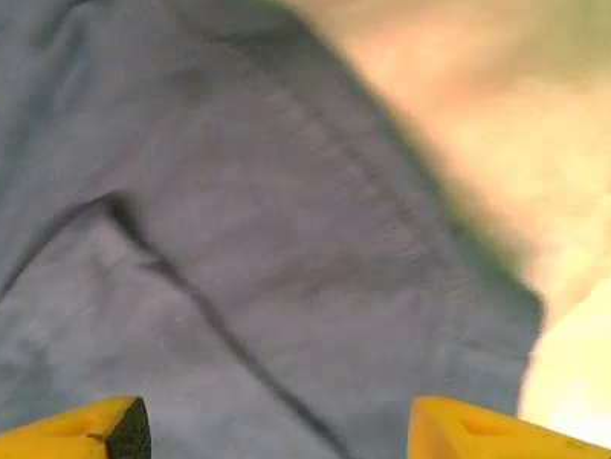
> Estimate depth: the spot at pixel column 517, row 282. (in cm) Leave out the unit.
15.6
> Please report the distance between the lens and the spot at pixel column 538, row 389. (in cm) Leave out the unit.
16.2
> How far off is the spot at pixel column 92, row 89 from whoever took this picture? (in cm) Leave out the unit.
15.7
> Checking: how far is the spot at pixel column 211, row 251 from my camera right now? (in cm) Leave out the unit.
16.3
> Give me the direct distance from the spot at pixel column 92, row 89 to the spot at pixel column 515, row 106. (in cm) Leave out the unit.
10.9
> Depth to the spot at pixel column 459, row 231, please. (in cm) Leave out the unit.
15.5
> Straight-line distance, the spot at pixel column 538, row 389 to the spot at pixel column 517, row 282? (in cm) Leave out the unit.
3.0
